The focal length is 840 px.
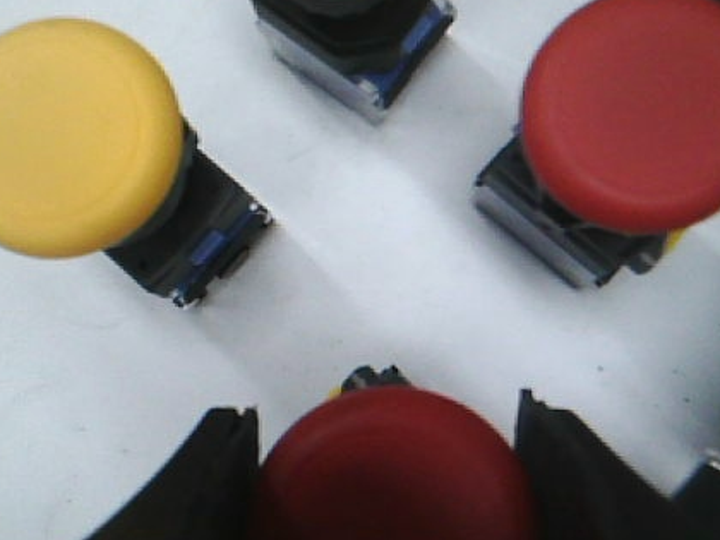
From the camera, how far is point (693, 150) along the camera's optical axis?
124 millimetres

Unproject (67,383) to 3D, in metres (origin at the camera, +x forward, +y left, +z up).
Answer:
(0.205, 0.070, -0.027)

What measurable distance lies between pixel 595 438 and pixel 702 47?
0.202 feet

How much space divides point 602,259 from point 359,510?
0.084 metres

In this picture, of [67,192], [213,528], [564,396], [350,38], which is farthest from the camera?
[564,396]

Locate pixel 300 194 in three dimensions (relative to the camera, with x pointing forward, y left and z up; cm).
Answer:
(20.6, 1.4, 1.8)

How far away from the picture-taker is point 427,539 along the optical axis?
0.103 meters

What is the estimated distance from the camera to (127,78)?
132 mm

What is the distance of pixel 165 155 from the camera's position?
0.434ft

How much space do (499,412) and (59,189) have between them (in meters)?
0.112

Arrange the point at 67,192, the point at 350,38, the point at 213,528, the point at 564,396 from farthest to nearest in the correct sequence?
the point at 564,396 > the point at 350,38 > the point at 67,192 > the point at 213,528

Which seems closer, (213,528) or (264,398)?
(213,528)

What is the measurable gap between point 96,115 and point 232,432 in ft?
0.184

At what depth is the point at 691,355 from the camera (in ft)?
0.637

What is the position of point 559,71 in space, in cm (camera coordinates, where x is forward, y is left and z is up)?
(12.8, -3.0, 3.0)

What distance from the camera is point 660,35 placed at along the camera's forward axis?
12.6cm

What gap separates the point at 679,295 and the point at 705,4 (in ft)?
0.284

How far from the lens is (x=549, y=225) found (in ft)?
0.517

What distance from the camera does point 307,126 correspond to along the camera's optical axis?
208 millimetres

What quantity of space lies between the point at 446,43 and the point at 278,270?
70 millimetres

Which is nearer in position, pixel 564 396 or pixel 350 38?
pixel 350 38

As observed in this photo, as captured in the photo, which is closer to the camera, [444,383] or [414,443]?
[414,443]

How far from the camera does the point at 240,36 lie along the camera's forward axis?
212mm
